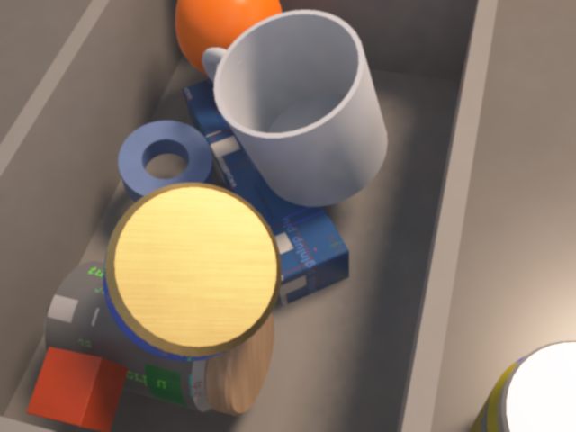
What's the camera's distance to the can at pixel (191,272)? Round it.
Answer: 31 cm
Based on this photo, what's the distance between the mug at pixel (295,94) and the block at pixel (77,390)? Round it.
Answer: 24 cm
What's the range from the camera to the mug at pixel (295,94)? Round it.
Answer: 46 cm
